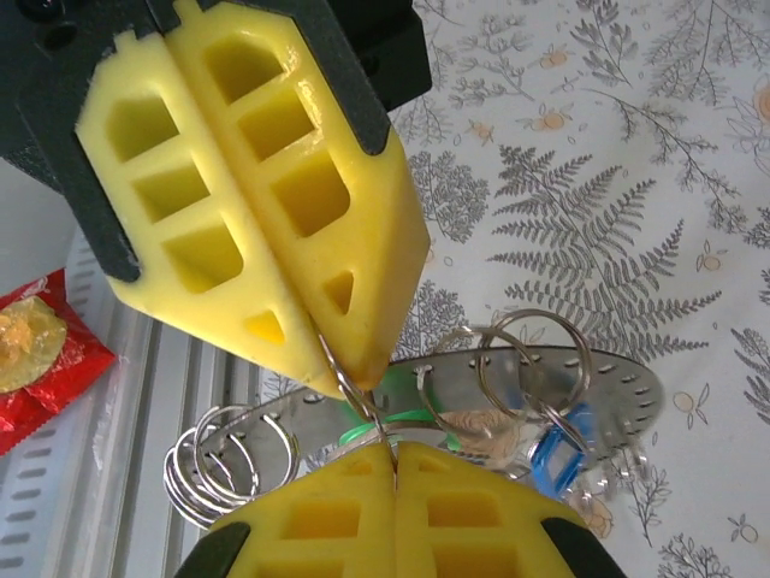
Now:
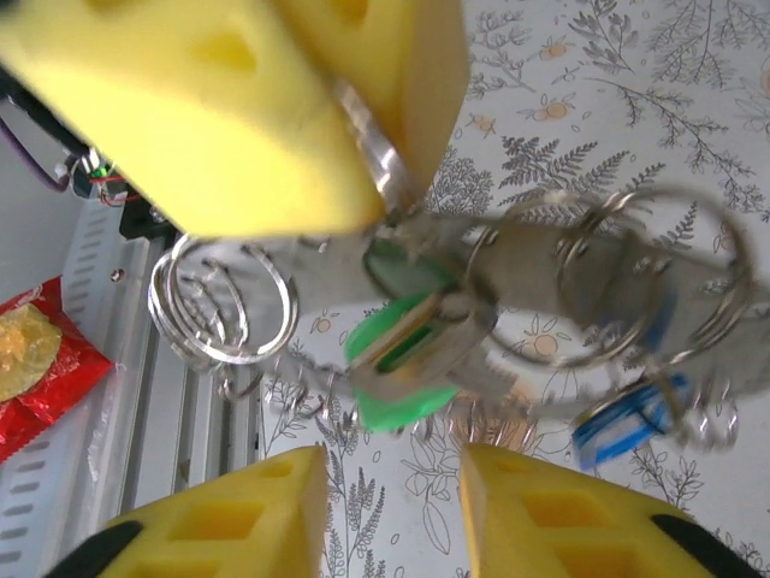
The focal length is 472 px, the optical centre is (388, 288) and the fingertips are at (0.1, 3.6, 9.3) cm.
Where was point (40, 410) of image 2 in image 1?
[46, 400]
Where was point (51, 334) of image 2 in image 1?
[56, 327]
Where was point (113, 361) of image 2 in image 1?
[117, 354]
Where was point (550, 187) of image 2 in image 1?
[544, 198]
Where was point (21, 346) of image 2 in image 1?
[27, 337]
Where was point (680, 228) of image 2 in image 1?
[666, 245]
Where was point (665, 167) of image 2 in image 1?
[656, 184]
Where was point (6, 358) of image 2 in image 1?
[13, 348]
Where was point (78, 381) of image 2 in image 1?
[83, 373]
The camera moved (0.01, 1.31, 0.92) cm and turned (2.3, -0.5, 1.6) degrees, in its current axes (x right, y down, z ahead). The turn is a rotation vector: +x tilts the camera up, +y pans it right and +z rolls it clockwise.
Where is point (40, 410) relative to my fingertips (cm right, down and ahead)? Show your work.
Match in image 1: (46, 400)
Lens distortion: small
Without the rotation = (46, 400) rotated by (-2.3, 0.5, -1.6) degrees = (52, 429)
Parallax in y = 429 - 410 = 19 px
Pixels from centre = 429 - 288 = 141 px
Depth = (focal length × move down - pixels from centre × move ahead) / parallax = (472 × 1.31 - 141 × 0.92) / 19 = (618.32 - 129.72) / 19 = 488.6 / 19 = 25.7 cm
Right of the camera ≈ -19.3 cm
Down from the camera ≈ 6.7 cm
From the fingertips = (right, down, depth) - fingertips = (-19.3, 6.7, 25.7) - (0.1, 3.6, 9.3) = (-19.4, 3.1, 16.4) cm
Is that point where the fingertips would close? no
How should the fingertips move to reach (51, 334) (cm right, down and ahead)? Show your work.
Match in image 1: (56, 327)
Lens distortion: small
Without the rotation = (56, 327) rotated by (-2.3, 0.5, -1.6) degrees = (62, 355)
Parallax in y = 355 - 334 = 21 px
Pixels from centre = 355 - 288 = 67 px
Depth = (focal length × move down - pixels from centre × move ahead) / parallax = (472 × 1.31 - 67 × 0.92) / 21 = (618.32 - 61.64) / 21 = 556.68 / 21 = 26.5 cm
Right of the camera ≈ -19.2 cm
Down from the camera ≈ 2.6 cm
From the fingertips = (right, down, depth) - fingertips = (-19.2, 2.6, 26.5) - (0.1, 3.6, 9.3) = (-19.3, -1.0, 17.2) cm
Is that point where the fingertips would close? no
